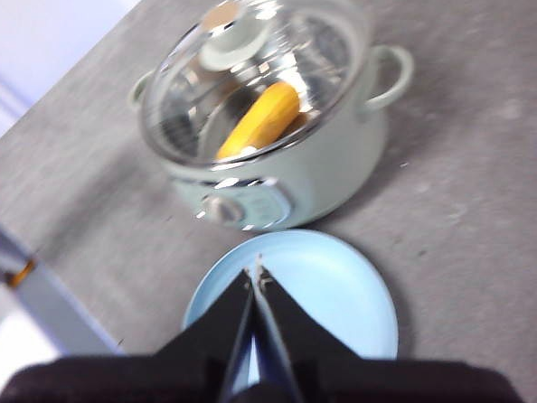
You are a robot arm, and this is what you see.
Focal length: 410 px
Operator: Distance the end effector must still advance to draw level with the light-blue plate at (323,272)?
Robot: 23.1 cm
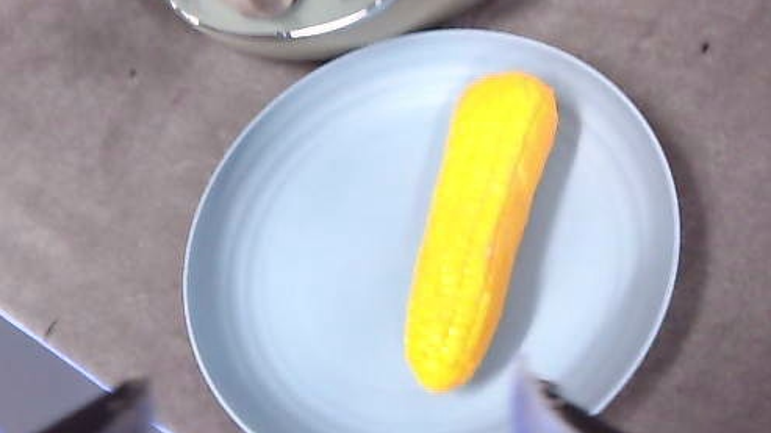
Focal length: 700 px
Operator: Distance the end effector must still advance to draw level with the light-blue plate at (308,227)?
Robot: 19.3 cm
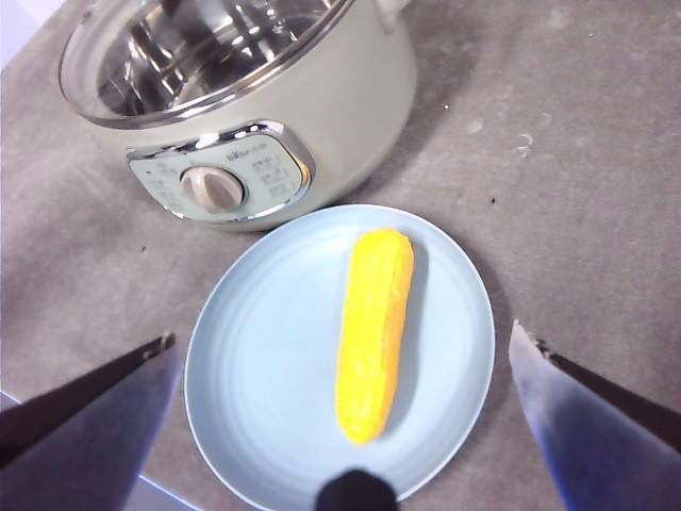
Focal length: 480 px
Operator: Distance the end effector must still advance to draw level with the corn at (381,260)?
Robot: 16.0 cm
